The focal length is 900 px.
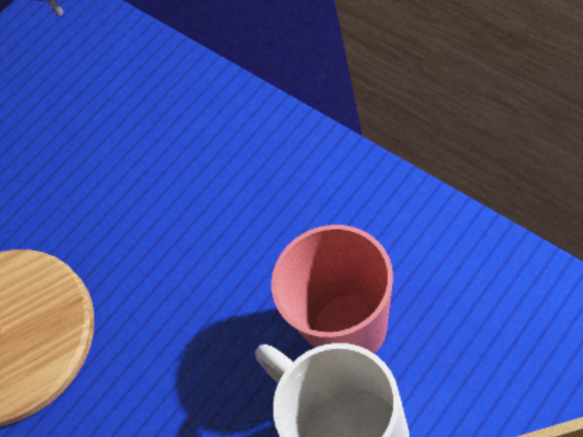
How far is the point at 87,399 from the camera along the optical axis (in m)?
0.64

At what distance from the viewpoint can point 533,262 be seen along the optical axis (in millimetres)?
627

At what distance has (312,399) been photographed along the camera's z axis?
0.58 m

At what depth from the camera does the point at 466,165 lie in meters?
1.42

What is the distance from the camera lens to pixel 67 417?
0.64 meters

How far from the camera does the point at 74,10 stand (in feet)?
2.68

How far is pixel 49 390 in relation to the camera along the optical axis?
2.086ft
